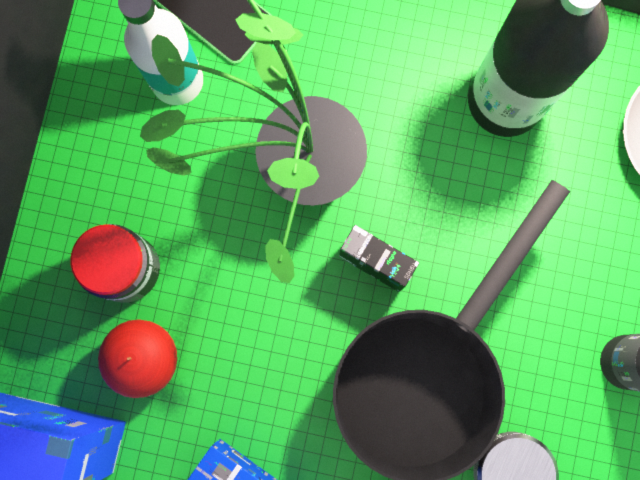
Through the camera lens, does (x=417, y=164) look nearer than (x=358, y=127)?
No

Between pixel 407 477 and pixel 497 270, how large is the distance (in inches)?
8.81

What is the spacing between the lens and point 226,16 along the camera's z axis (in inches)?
40.73

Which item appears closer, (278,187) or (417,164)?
(278,187)

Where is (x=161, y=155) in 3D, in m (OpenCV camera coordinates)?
(-0.142, -0.076, 0.814)

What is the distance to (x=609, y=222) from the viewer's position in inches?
39.80

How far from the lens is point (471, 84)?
1.013 m

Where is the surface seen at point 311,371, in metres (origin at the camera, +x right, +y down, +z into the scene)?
(-0.009, 0.144, 0.992)

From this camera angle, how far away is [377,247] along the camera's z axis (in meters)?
0.926

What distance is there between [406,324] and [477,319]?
110 mm

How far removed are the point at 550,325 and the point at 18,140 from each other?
0.609 meters

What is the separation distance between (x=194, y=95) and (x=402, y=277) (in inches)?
12.53

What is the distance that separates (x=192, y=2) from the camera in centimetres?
103.7

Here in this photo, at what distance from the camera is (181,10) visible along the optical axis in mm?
1036

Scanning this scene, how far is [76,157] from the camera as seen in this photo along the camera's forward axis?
1024mm

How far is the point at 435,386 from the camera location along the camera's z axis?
98.6 centimetres

